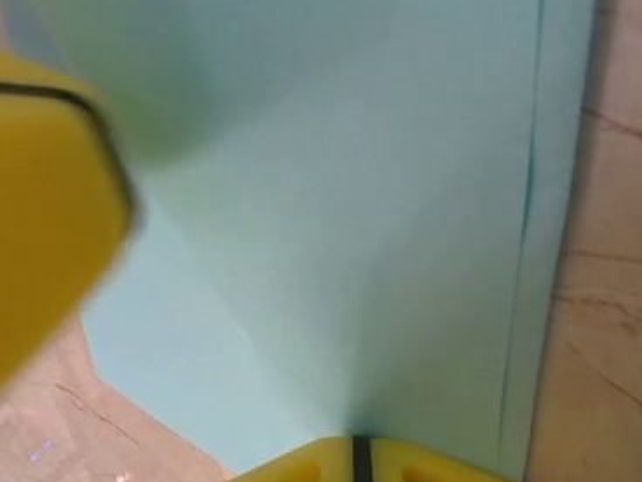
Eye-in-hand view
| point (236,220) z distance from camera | 91 mm |
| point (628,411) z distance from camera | 64 mm |
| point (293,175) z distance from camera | 79 mm |
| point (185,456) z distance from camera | 135 mm |
